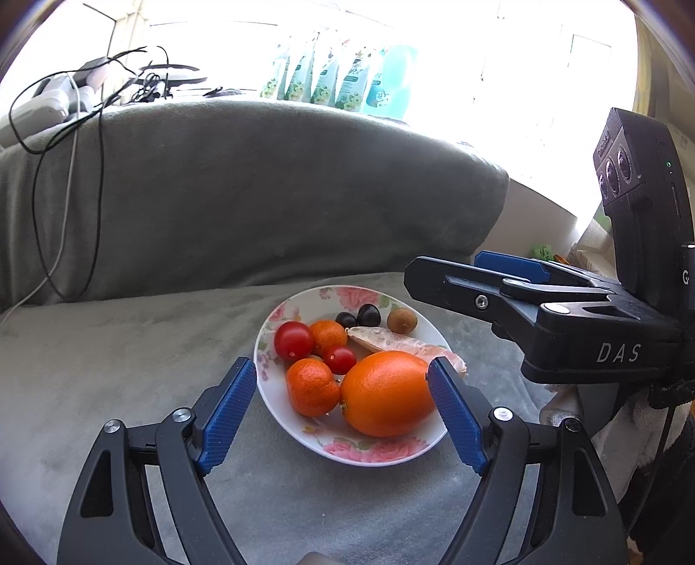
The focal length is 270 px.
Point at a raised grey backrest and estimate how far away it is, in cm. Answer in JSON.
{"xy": [243, 196], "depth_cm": 24.1}
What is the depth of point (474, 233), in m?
0.42
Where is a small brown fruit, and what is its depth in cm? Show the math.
Pixel: (402, 320)
Edge pixels: (387, 318), (417, 324)
Size in the image = √((417 - 387)² + (324 - 318)²) = 31 px
True size ≈ 2.9 cm
Depth = focal length · true size / size in the image = 270 · 2.9 / 31 = 25.3 cm
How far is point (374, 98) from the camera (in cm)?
53.2
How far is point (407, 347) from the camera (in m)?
0.23
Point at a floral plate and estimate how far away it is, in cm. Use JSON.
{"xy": [277, 417], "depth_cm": 15.7}
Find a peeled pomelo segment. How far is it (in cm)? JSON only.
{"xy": [390, 339], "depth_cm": 23.8}
